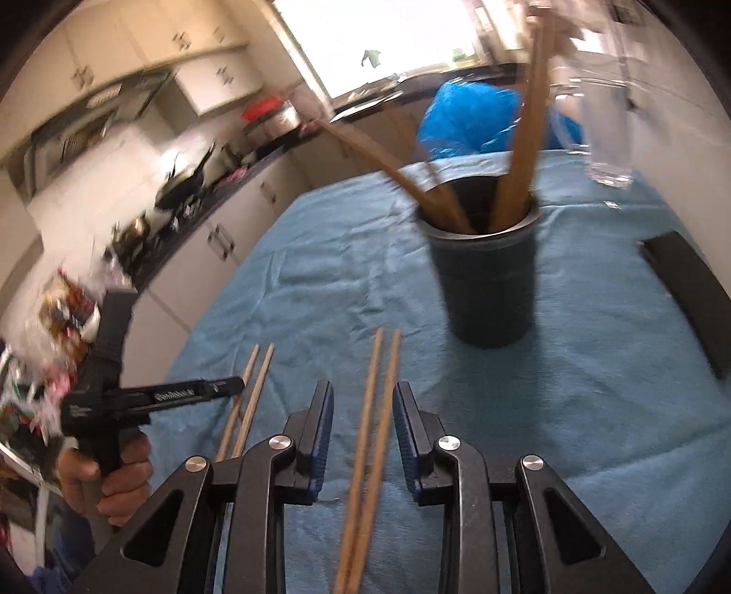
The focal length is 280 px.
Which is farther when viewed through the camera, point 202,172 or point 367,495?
point 202,172

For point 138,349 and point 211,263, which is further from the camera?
point 211,263

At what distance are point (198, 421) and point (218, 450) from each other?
59mm

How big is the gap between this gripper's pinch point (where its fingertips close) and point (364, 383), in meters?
0.090

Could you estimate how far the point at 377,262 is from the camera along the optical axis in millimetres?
316

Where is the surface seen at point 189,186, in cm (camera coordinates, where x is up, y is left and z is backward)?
(62.3, 82.1, -105.9)

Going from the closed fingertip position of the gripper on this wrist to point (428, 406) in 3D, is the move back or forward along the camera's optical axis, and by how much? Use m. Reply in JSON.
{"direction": "forward", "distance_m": 0.054}

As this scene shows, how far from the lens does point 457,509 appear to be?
0.171ft

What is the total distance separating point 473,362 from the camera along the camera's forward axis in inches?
7.52

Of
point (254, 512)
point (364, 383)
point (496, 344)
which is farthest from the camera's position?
point (364, 383)

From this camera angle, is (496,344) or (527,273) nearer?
(527,273)

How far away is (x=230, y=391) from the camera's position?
243mm

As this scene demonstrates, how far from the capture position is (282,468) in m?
0.071

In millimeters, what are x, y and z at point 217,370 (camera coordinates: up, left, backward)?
(-66, 175, -307)

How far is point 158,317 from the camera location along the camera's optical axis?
32.51 inches

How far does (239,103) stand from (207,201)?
108.1 centimetres

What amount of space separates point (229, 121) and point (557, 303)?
2295 millimetres

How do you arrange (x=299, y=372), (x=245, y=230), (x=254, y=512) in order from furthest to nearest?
(x=245, y=230)
(x=299, y=372)
(x=254, y=512)

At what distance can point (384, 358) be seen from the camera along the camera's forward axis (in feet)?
0.742

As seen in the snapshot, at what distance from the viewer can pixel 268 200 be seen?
1318 millimetres

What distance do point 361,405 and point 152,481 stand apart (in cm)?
28.6

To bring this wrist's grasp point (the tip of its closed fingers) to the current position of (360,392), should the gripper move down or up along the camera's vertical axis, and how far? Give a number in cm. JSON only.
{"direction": "down", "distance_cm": 2.3}

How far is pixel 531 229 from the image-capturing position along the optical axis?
0.121 metres

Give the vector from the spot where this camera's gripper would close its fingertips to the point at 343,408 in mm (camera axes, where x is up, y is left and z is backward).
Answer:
(-35, 14, -80)

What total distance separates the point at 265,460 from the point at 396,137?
59.18 inches

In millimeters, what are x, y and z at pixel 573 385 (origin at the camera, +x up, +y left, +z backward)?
(-46, -141, -143)
